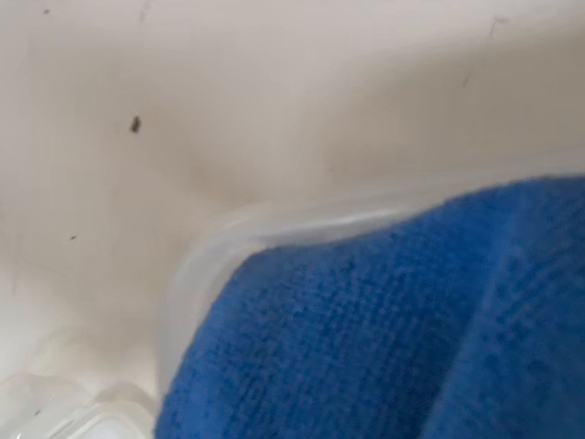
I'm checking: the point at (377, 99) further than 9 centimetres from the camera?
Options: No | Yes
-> Yes
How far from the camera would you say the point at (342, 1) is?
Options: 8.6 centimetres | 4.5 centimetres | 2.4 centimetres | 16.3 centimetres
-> 16.3 centimetres
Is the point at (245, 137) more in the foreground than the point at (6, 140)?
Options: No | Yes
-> Yes
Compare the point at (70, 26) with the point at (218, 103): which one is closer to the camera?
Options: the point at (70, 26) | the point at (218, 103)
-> the point at (218, 103)
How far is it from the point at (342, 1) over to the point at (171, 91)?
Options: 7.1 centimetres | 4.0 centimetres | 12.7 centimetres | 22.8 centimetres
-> 7.1 centimetres
